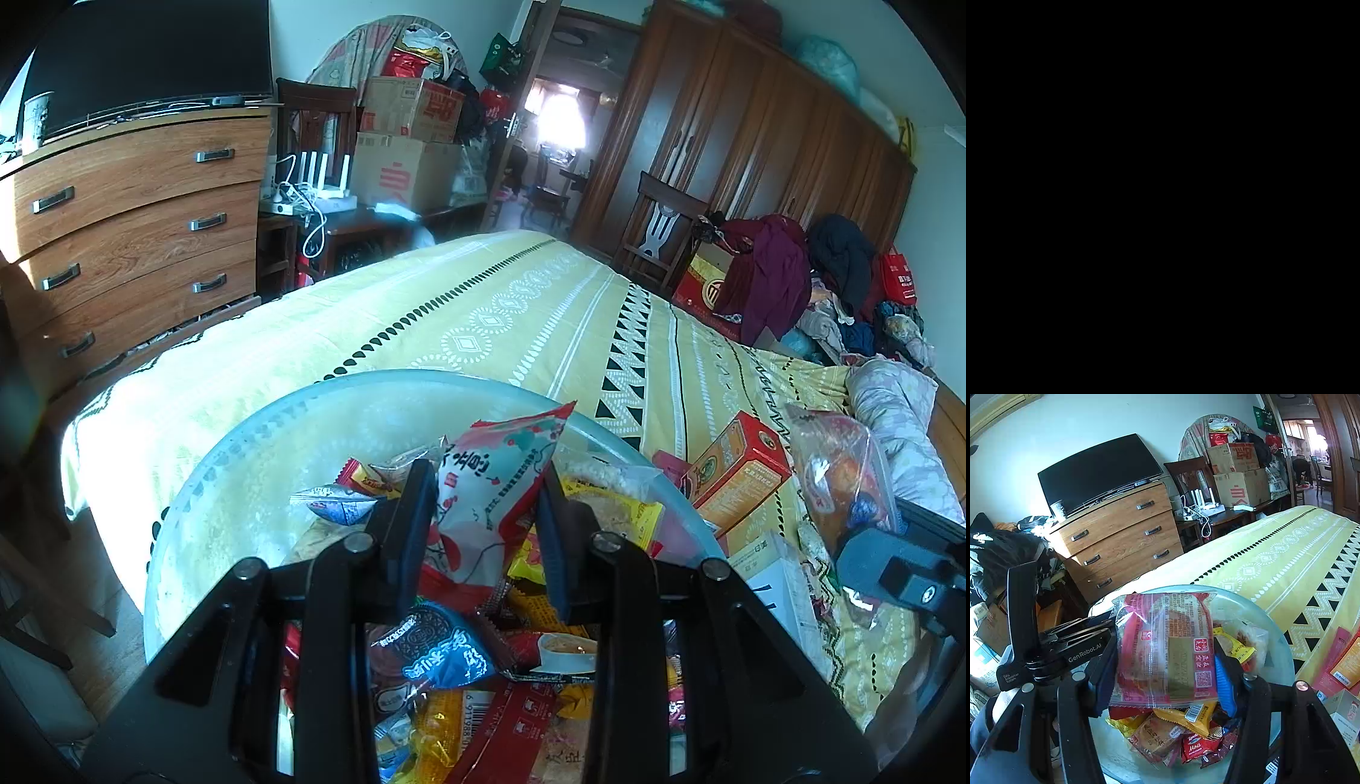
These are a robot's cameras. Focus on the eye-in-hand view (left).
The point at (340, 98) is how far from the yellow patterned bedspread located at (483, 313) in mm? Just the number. 1300
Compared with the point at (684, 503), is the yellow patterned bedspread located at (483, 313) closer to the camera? no
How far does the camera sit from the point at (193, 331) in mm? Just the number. 799
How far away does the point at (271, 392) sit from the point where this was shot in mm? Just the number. 336
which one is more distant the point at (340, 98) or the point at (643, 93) point at (643, 93)
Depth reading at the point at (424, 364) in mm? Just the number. 465
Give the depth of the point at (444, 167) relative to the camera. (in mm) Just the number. 1457
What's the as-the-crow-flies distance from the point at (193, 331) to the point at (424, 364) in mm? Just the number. 803
